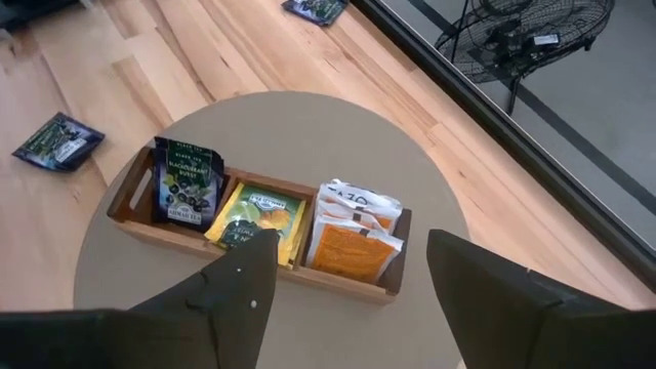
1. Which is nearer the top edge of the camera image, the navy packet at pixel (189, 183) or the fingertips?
the navy packet at pixel (189, 183)
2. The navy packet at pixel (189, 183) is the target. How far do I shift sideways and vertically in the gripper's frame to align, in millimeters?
left 133 mm, down 47 mm
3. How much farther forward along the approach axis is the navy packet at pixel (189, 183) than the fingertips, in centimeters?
roughly 18.4 cm
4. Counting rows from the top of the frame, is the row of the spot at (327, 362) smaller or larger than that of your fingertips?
larger
